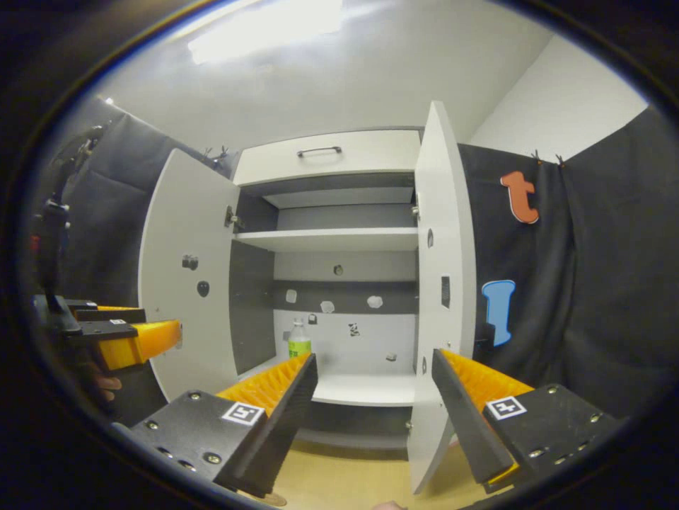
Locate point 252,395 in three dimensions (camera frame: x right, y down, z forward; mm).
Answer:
(-46, 78, 87)

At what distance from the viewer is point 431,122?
28.9cm

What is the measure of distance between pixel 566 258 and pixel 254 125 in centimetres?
280.9

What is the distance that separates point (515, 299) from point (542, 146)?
124.9cm

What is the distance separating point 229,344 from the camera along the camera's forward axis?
1.731ft

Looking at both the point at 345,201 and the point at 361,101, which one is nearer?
the point at 345,201

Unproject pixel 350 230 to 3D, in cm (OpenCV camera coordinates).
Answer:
(2.4, -6.3, 51.6)

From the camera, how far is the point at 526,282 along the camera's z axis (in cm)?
71.3

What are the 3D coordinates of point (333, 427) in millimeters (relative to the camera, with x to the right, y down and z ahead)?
(-45, 618, 527)

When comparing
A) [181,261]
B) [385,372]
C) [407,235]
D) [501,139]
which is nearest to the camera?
[181,261]

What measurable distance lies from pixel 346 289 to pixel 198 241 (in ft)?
1.68

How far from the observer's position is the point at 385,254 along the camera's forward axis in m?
0.77

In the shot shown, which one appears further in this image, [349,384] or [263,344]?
[263,344]

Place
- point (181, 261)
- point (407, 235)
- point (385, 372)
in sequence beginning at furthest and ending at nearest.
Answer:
point (385, 372)
point (407, 235)
point (181, 261)

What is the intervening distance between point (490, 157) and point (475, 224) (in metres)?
0.44

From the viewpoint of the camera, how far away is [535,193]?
754mm

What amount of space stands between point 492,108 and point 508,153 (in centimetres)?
142.1

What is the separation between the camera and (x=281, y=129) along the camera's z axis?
2071 mm

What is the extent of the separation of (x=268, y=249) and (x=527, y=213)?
1.11m

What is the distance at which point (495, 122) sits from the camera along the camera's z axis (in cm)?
148.6

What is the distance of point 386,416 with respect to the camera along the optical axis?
0.54 m

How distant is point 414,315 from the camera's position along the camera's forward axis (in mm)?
712

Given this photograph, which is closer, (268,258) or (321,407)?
(321,407)
